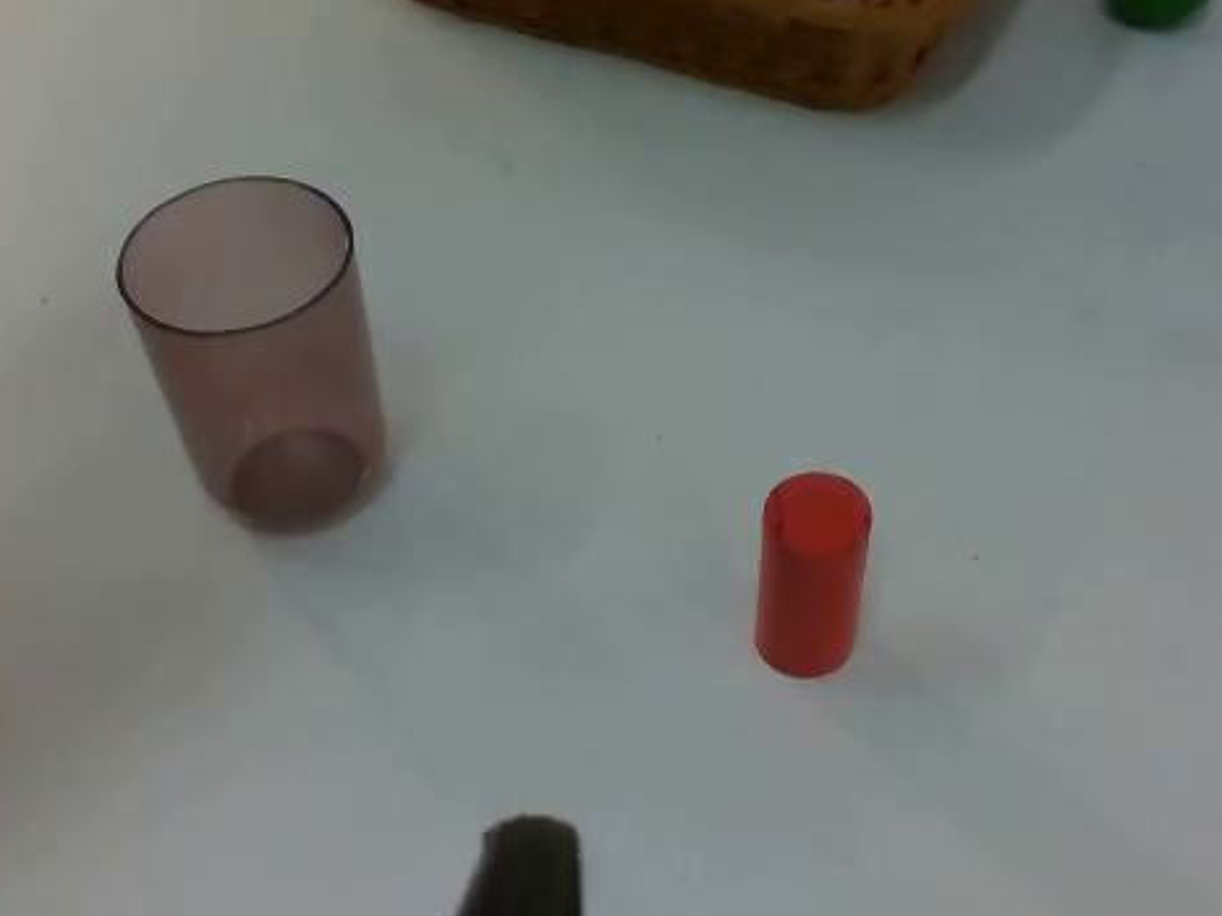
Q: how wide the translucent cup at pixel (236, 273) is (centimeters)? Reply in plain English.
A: The physical width of the translucent cup at pixel (236, 273) comes out to 6.3 cm.
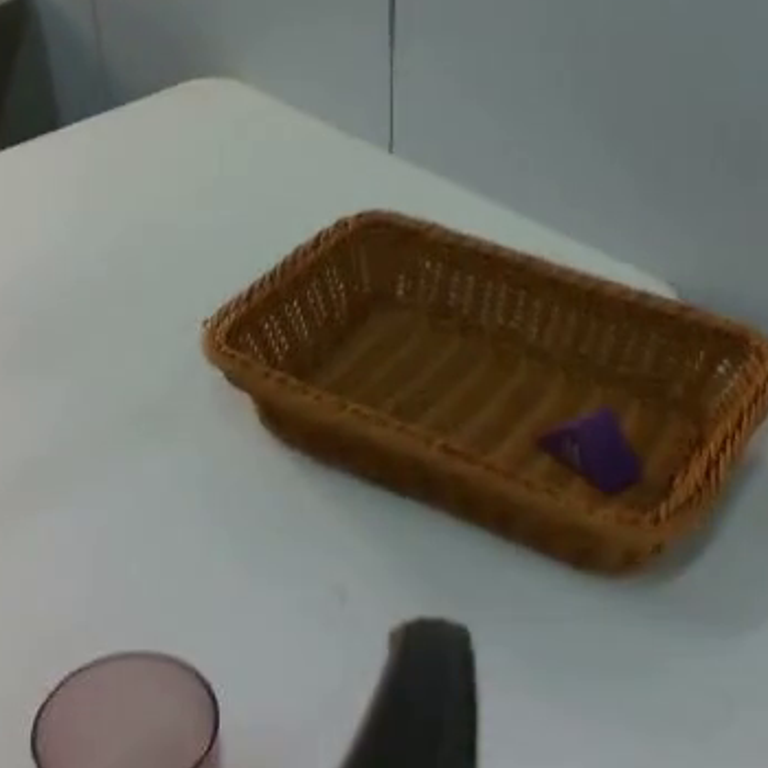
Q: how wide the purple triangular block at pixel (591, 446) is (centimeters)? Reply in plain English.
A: The physical width of the purple triangular block at pixel (591, 446) comes out to 3.6 cm.
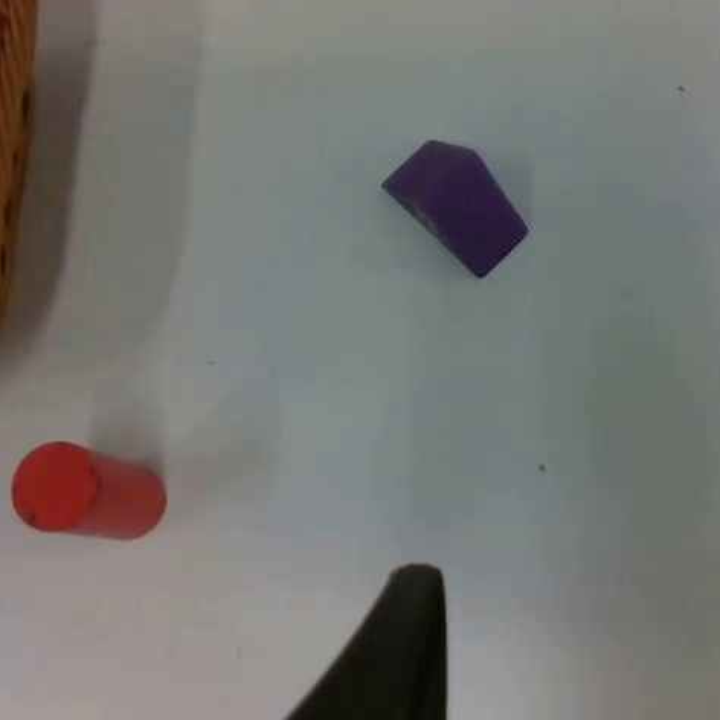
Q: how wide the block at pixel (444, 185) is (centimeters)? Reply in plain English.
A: The physical width of the block at pixel (444, 185) comes out to 3.1 cm.
